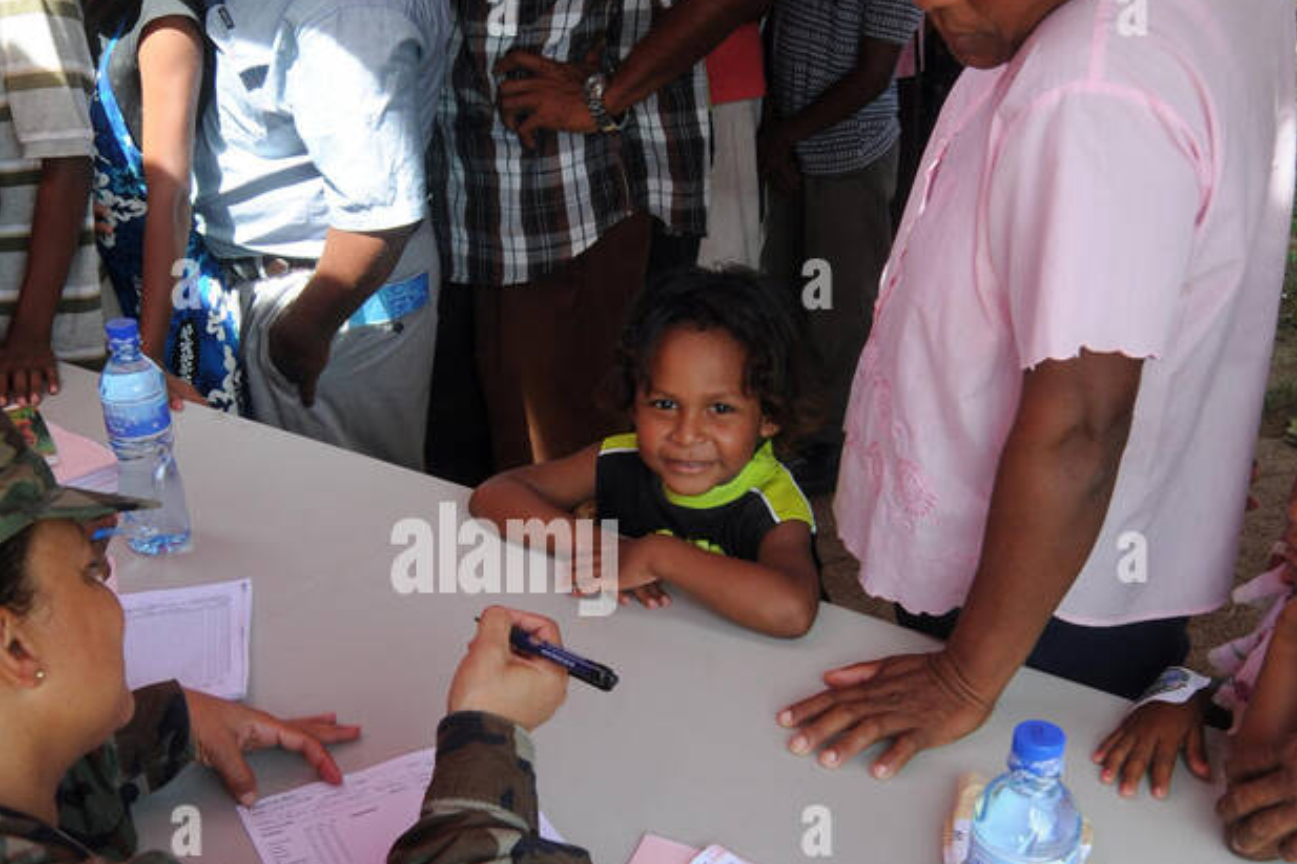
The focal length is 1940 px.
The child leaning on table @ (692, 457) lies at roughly 181 centimetres from the camera.
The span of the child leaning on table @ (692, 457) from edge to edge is 29 centimetres.
